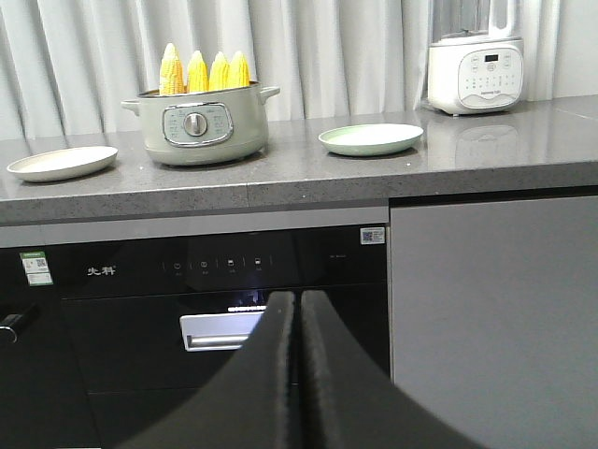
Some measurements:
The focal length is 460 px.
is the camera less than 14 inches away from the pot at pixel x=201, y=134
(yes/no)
No
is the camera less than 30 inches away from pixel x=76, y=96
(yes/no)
No
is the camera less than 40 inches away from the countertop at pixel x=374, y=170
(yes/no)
Yes
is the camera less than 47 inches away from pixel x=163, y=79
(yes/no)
Yes
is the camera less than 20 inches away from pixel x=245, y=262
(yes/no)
No
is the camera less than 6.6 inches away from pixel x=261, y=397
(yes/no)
Yes
